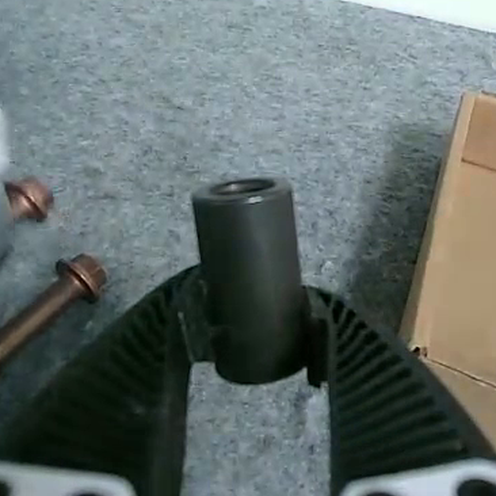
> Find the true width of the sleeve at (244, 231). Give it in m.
0.017m.
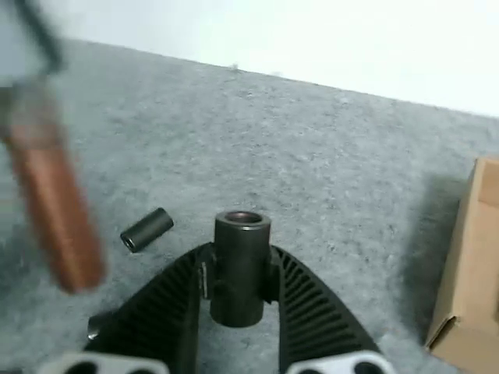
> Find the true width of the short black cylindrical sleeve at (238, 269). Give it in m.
0.019m.
